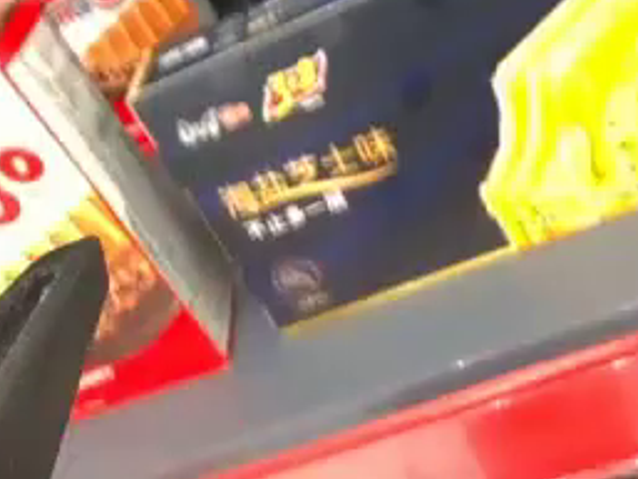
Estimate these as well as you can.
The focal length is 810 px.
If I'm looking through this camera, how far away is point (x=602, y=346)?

Depth: 23.2 centimeters.

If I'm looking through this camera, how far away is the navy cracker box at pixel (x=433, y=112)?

Depth: 24.2 centimeters.

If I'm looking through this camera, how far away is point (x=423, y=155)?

Depth: 25.1 centimeters.

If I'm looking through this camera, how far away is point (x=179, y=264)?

Depth: 28.3 centimeters.

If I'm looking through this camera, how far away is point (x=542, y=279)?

Depth: 25.8 centimeters.

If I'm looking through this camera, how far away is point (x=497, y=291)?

Depth: 26.3 centimeters.

